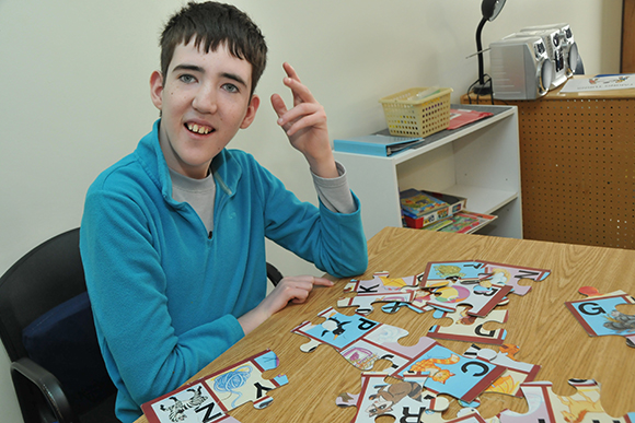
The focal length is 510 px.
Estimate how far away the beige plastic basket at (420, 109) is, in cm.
210.1
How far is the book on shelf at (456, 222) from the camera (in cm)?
220.7
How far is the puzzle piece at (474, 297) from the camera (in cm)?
103.2
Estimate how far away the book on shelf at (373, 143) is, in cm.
201.4
